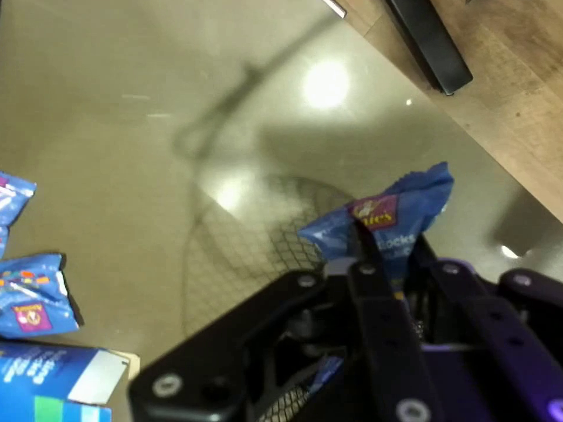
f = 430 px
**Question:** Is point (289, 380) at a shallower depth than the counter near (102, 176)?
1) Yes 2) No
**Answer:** 1

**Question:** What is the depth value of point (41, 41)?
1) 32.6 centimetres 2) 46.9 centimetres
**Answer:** 1

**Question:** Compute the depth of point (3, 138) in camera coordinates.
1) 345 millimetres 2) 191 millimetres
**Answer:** 1

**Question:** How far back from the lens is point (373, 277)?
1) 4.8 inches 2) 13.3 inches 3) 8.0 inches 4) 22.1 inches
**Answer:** 1

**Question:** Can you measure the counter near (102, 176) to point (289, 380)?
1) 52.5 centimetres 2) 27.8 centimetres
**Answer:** 2

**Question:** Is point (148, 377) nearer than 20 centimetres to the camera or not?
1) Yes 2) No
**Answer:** 1

